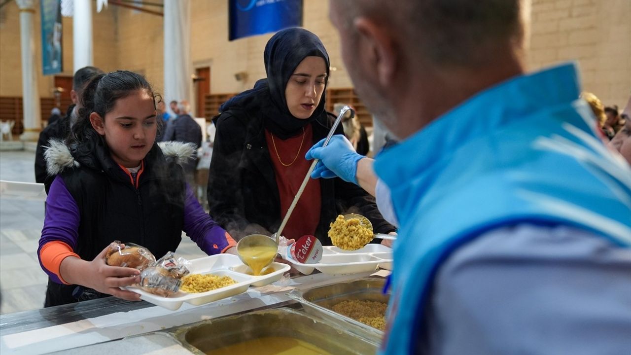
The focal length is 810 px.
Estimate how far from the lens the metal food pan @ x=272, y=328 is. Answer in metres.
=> 1.79
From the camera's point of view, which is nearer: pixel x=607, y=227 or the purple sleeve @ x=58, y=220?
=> pixel x=607, y=227
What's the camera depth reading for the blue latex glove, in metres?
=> 1.89
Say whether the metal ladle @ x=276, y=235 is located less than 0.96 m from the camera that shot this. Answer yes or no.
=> no
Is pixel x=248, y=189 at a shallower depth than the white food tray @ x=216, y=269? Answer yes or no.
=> no
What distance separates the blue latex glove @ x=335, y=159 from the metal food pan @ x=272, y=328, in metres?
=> 0.42
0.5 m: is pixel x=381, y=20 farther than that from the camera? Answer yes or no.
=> yes
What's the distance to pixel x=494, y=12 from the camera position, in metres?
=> 1.03
